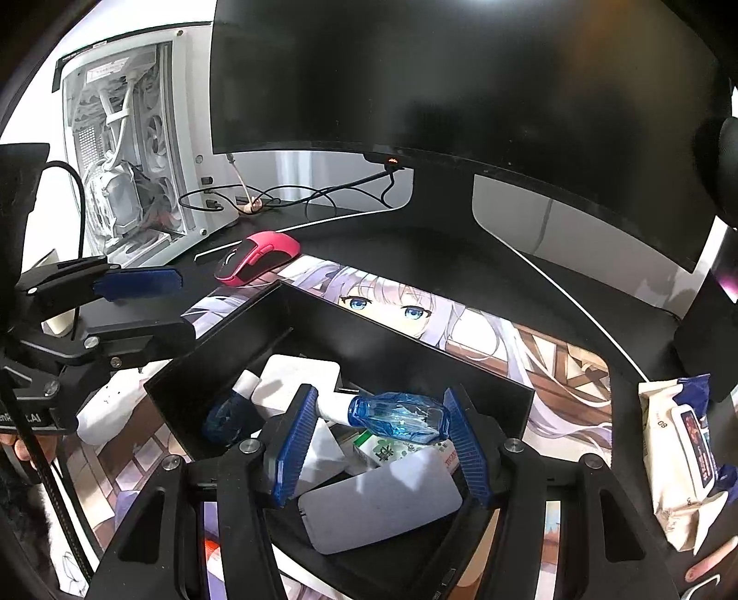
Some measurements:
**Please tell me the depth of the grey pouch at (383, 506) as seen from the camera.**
12.2 centimetres

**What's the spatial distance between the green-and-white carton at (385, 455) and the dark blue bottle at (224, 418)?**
10.5 centimetres

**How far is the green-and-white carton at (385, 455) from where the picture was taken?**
14.5 centimetres

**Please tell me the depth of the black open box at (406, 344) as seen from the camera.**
15.1 centimetres

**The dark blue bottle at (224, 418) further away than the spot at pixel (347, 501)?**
yep

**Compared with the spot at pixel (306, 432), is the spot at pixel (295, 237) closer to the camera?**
nope

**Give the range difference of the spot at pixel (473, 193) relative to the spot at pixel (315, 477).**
21.8 centimetres

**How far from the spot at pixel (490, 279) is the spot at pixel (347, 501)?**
28.3 centimetres

